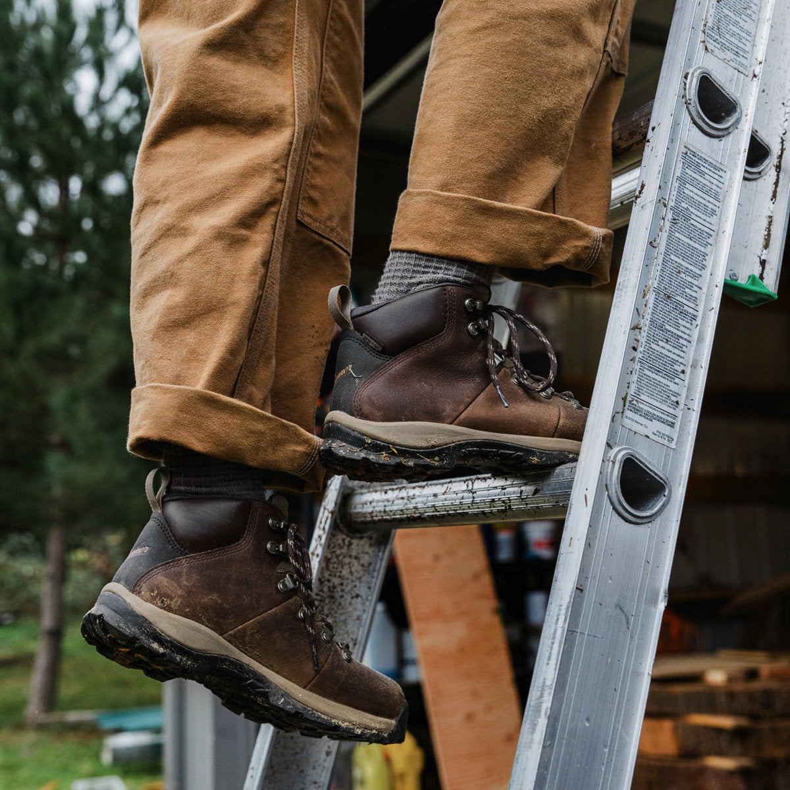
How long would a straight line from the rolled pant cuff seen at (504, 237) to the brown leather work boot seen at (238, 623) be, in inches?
16.8

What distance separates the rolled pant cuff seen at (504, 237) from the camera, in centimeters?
115.4

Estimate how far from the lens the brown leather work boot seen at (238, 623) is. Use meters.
1.172

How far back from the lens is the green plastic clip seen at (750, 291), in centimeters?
118.4

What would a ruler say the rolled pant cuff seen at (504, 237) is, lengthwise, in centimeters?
19.8

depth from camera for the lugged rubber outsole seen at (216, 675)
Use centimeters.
115.4

